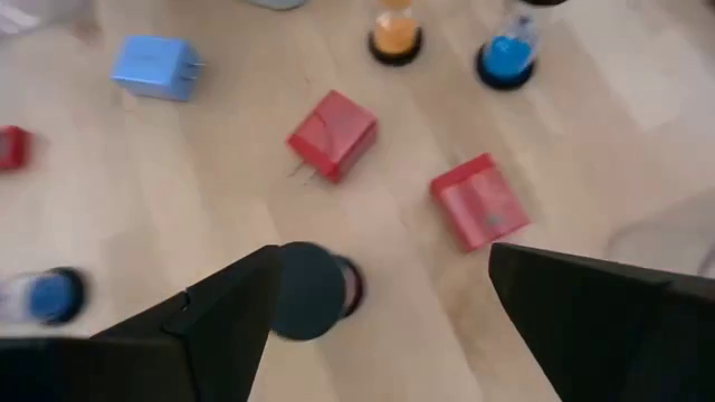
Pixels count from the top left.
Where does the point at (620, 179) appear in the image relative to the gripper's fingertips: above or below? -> above
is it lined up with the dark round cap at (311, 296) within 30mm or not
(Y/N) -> N
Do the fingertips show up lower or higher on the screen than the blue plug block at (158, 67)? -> lower
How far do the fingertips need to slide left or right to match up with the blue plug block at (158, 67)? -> left: 174mm
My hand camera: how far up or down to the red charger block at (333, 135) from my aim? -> up: 7mm
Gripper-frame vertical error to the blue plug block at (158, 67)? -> up: 54mm
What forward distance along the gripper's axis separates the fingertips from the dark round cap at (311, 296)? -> 48mm
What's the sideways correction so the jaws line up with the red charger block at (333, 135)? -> left: 27mm
